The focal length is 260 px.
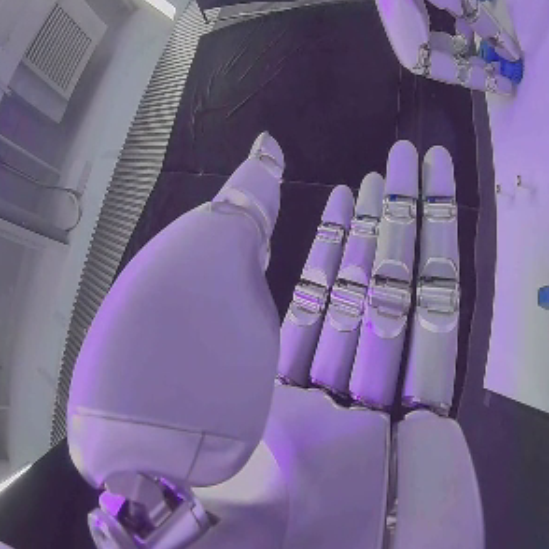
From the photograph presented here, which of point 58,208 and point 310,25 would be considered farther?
point 58,208

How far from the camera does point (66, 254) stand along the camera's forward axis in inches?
47.34

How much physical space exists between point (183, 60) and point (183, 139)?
51.8 cm

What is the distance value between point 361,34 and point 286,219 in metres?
0.691

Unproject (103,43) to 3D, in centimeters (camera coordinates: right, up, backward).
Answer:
(-144.3, 154.4, -145.6)

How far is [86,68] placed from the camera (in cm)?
138.5

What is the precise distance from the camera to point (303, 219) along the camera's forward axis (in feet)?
2.479

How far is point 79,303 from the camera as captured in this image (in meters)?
1.114

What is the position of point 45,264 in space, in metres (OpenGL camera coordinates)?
(-1.465, 0.012, -1.214)

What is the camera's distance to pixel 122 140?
49.18 inches

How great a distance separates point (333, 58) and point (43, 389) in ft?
6.641

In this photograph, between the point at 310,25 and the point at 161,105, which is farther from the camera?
the point at 161,105

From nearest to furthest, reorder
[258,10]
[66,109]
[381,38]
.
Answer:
[381,38] → [258,10] → [66,109]

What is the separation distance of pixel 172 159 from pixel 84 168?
809 millimetres

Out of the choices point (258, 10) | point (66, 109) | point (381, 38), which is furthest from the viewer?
point (66, 109)

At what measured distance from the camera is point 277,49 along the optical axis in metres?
0.924

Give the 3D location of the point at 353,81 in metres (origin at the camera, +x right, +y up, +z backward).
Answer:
(0.290, 0.536, -0.760)

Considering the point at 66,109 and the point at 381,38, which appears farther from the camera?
the point at 66,109

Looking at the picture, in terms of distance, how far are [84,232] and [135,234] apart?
0.493 meters

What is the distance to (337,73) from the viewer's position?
79.5 cm

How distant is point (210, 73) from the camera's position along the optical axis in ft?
3.471

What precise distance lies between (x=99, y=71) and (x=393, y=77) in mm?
2077

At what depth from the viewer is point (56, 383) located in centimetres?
103.8
